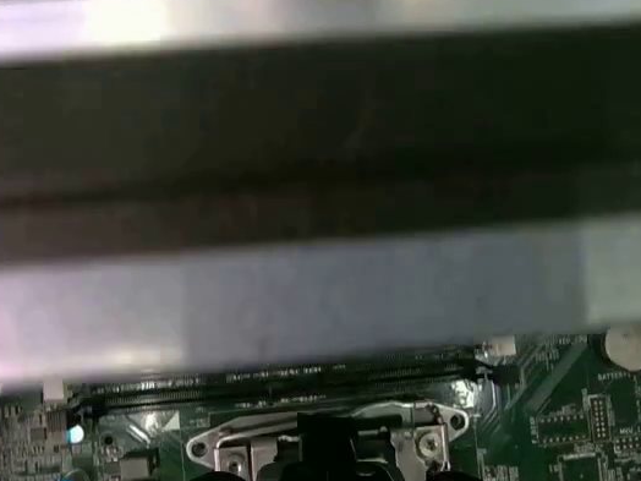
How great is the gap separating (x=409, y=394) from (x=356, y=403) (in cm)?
2.0

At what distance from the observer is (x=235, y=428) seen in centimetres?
17.1

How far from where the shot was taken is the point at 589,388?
18.7 cm

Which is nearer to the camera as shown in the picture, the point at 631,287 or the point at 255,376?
the point at 631,287

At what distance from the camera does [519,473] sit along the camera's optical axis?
7.16 inches

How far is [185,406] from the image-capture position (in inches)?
6.78

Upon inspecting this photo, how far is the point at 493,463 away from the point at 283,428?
0.265 ft

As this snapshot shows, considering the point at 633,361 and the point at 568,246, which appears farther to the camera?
the point at 633,361

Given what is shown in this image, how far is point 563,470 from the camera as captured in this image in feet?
0.602

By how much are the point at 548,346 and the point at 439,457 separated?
0.059 m

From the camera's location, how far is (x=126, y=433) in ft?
0.556

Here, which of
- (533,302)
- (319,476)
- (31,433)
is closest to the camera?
(533,302)

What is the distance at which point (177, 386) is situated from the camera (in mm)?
171

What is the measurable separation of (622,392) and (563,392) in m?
0.023

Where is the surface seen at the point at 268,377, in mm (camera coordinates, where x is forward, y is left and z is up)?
(171, 19, -49)

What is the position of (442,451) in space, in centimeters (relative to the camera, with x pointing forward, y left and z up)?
(17.5, -4.4, -7.6)

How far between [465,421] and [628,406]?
64mm

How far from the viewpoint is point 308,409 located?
0.172 m

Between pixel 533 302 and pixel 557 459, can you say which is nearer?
pixel 533 302

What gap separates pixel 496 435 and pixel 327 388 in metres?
0.067

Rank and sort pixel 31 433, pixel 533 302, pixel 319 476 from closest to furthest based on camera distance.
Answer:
pixel 533 302, pixel 319 476, pixel 31 433

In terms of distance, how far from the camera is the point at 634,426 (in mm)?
187

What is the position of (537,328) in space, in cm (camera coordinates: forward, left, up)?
(9.5, -4.2, -1.7)
